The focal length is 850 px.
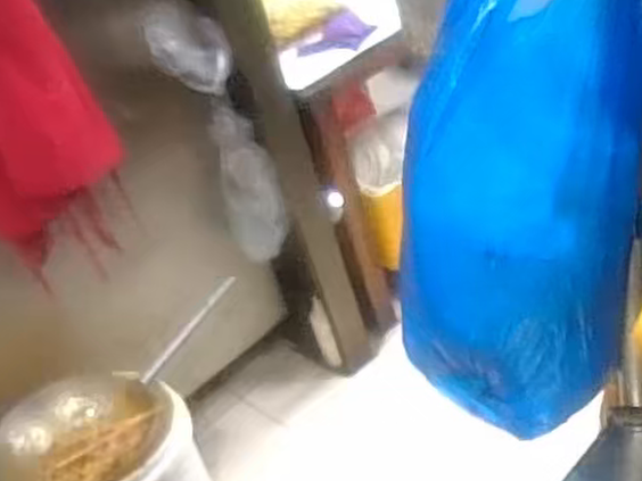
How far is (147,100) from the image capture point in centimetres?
172.8

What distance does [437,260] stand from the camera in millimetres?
688

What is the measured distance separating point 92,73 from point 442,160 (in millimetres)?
1129

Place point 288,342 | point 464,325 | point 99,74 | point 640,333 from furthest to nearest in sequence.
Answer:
point 288,342 → point 99,74 → point 464,325 → point 640,333

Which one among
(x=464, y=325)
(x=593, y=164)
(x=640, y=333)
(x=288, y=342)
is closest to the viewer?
(x=640, y=333)

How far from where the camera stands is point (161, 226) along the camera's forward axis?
6.108 feet

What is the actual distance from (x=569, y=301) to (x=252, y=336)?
144.4 centimetres

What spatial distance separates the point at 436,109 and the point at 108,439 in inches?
48.34

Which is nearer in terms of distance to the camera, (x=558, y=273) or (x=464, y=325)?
(x=558, y=273)

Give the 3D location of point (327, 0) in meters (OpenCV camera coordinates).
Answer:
(0.028, -0.526, 1.954)

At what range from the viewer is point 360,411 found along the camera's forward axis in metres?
2.071

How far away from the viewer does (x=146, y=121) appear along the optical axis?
1.750 m

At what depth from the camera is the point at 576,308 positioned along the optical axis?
0.652 metres

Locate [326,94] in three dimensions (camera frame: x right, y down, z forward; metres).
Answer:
(0.022, -0.291, 1.775)

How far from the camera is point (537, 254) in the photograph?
63.4cm

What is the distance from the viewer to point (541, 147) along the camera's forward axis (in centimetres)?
60.8

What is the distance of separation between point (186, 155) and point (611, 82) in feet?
4.421

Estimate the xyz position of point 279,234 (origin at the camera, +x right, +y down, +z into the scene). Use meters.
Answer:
(-0.074, -0.010, 1.859)

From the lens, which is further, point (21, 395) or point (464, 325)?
point (21, 395)

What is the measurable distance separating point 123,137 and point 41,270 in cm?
28.0

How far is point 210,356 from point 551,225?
1.357 meters

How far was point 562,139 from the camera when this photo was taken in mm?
599

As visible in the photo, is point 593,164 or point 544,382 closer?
point 593,164
